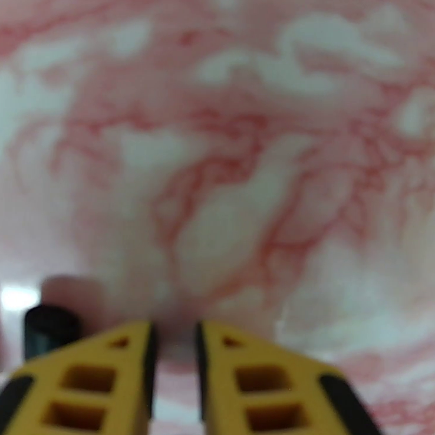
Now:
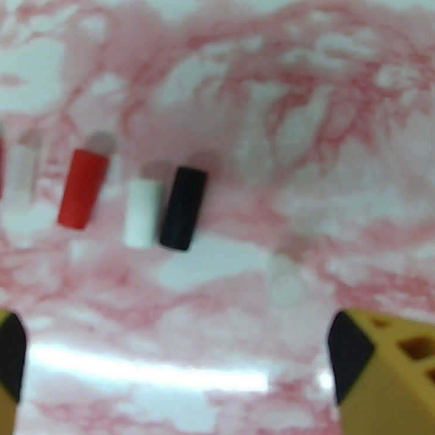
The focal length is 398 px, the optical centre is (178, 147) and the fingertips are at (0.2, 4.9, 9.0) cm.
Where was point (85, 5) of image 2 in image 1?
out of view
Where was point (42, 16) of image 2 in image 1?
out of view
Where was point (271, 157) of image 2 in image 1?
[168, 281]
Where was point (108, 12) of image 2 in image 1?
out of view
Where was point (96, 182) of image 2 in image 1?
out of view
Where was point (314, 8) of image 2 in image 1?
out of view
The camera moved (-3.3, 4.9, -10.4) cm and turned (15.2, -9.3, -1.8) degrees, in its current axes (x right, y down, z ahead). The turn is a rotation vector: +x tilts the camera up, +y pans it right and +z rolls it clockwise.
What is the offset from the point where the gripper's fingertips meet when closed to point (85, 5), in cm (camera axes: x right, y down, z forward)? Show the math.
In image 1: out of view, so can't triangulate
Depth ≈ 20.5 cm
Right of the camera ≈ -5.2 cm
Down from the camera ≈ -7.8 cm
From the fingertips = (right, down, depth) - fingertips = (-5.2, -7.8, 20.5) - (0.2, 4.9, 9.0) = (-5.4, -12.7, 11.5) cm
Is that point where the fingertips would close? no
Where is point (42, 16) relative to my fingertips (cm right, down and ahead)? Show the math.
In image 1: out of view, so can't triangulate
Depth ≈ 21.0 cm
Right of the camera ≈ -7.9 cm
Down from the camera ≈ -7.6 cm
From the fingertips = (right, down, depth) - fingertips = (-7.9, -7.6, 21.0) - (0.2, 4.9, 9.0) = (-8.1, -12.5, 12.0) cm
Is that point where the fingertips would close? no
